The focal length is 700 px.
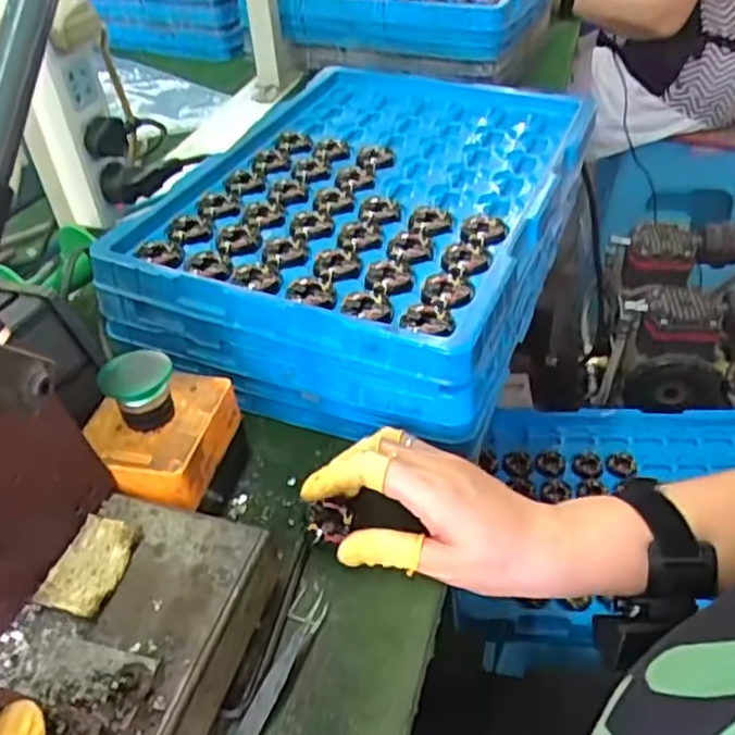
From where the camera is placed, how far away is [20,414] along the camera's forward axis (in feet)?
0.69

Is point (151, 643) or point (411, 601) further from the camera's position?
point (411, 601)

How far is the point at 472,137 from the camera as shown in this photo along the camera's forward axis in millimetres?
611

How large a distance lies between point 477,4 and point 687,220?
91.4 centimetres

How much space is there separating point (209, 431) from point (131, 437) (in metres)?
0.04

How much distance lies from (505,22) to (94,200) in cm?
58.1

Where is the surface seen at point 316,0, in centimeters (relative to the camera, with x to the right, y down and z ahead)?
(-6.8, -49.4, 94.9)

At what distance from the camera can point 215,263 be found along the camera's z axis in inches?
18.81

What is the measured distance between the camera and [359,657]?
1.170 feet

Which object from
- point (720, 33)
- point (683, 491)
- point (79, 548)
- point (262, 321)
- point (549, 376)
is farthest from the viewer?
point (720, 33)

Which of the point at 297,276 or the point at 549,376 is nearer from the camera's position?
the point at 297,276

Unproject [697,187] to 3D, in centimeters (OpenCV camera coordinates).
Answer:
(68.1, -37.1, 145.4)

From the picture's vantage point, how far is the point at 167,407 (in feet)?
1.29

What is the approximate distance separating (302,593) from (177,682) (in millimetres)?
96

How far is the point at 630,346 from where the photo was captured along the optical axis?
932 millimetres

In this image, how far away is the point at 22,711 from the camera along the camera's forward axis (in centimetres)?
22.4

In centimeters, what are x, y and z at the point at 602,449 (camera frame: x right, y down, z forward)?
(26.9, 9.4, 80.6)

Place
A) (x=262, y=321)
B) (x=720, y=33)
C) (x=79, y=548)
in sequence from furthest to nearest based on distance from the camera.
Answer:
(x=720, y=33) > (x=262, y=321) > (x=79, y=548)

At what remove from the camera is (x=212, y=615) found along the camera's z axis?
12.71 inches

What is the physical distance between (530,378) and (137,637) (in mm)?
824

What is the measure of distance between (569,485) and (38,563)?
1.849ft

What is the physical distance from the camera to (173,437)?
0.39 meters

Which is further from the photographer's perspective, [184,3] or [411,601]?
[184,3]
